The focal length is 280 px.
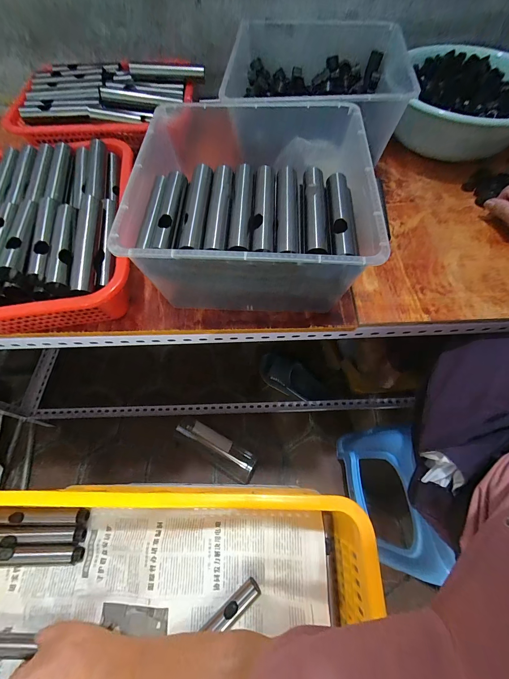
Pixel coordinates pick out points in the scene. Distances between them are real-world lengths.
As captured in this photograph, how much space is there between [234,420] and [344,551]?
642 mm

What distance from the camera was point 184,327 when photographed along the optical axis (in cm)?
41.7

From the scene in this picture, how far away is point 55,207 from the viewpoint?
0.390m

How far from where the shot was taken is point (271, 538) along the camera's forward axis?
44.8 centimetres

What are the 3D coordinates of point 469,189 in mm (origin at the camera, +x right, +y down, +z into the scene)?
(400, -278, 521)

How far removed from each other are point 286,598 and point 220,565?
11.0 centimetres

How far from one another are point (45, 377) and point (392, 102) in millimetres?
1156

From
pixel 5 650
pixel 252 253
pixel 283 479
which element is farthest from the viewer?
pixel 283 479

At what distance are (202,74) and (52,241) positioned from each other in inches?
17.70

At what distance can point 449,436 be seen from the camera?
413mm

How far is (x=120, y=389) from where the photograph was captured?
104.8 cm

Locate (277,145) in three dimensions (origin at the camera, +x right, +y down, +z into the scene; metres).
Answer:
(0.040, -0.335, 0.482)

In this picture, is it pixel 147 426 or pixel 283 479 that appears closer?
pixel 283 479

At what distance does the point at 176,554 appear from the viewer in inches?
17.42

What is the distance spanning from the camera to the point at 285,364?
100.0 centimetres

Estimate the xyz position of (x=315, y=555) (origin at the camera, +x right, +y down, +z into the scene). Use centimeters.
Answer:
(9.4, 33.2, 43.1)

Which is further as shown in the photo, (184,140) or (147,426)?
(147,426)

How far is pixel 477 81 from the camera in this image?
22.20 inches

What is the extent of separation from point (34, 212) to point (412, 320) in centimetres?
55.5

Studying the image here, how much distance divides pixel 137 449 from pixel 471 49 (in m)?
1.340

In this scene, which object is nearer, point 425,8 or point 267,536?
point 267,536

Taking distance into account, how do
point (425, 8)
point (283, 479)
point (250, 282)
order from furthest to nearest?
point (283, 479) > point (425, 8) > point (250, 282)

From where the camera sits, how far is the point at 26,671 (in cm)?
34.0
